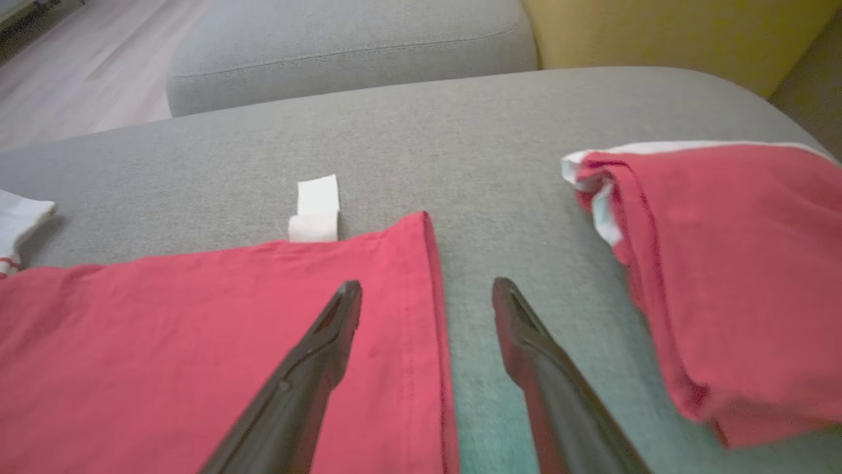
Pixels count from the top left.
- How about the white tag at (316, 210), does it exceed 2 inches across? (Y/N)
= N
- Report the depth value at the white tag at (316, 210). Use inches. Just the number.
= 7.8
